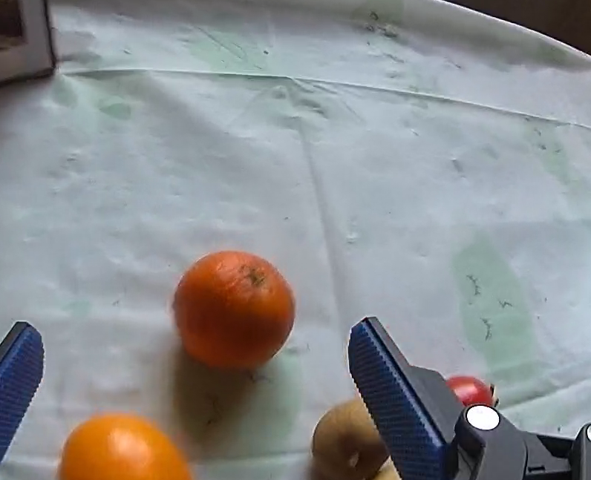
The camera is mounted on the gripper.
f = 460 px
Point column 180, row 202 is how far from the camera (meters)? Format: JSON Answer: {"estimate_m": 0.181}
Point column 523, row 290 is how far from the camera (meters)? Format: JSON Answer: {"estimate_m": 0.208}
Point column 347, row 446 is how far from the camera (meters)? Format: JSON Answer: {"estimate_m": 0.128}
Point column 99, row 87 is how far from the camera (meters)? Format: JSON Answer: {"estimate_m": 0.203}
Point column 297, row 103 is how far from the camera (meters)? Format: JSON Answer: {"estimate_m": 0.232}
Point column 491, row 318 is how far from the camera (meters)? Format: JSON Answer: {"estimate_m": 0.193}
